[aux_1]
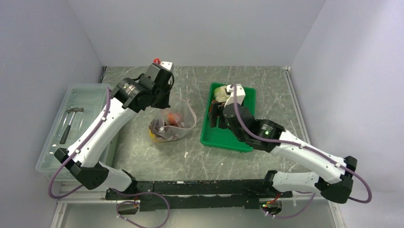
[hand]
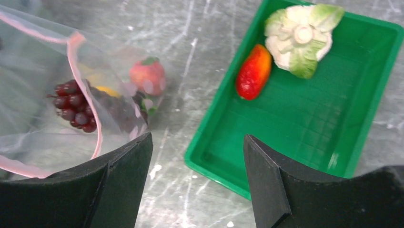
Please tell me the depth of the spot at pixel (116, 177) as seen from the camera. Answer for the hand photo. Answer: 9.1 cm
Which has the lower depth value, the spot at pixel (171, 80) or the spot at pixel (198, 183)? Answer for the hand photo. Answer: the spot at pixel (198, 183)
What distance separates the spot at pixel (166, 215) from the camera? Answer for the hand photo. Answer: 39.6 cm
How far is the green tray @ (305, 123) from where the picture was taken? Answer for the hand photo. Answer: 39.0 cm
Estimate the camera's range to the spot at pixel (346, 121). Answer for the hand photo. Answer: 37.5 cm
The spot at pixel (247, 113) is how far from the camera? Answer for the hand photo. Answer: 41.3 cm
